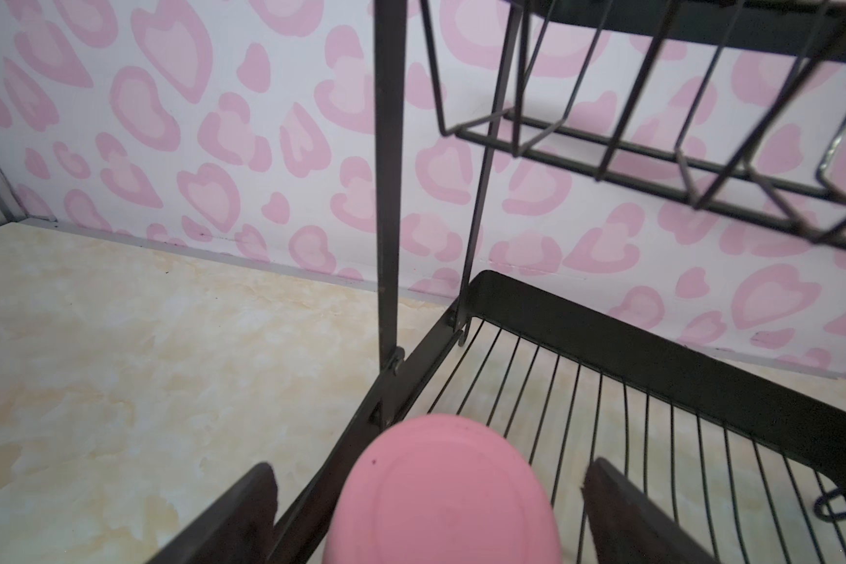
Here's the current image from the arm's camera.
<question>Suppose you drive the end effector forward by 2 in. Would you still come up short of the dish rack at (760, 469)?
[A] Yes [B] No</question>
<answer>[A]</answer>
<question>Current distance from fingertips to the pink cup?</question>
<answer>0.5 in.</answer>
<question>left or right of the gripper, the dish rack?
[A] left [B] right</question>
<answer>[B]</answer>
